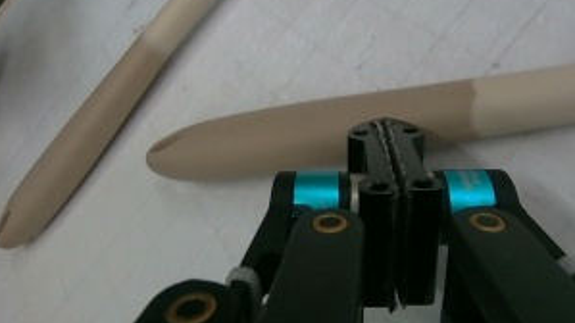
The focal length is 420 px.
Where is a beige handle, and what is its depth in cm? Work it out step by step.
Position in the image: (266, 141)
Edges: (443, 82), (452, 141)
Span in the image = √((452 − 443)² + (141 − 82)²) = 60 px
True span ≈ 1.6 cm
Depth = focal length × true span ÷ span in the image = 420 × 1.6 ÷ 60 = 11.2 cm
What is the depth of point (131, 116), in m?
0.193
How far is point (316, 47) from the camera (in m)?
0.148
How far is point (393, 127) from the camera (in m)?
0.096
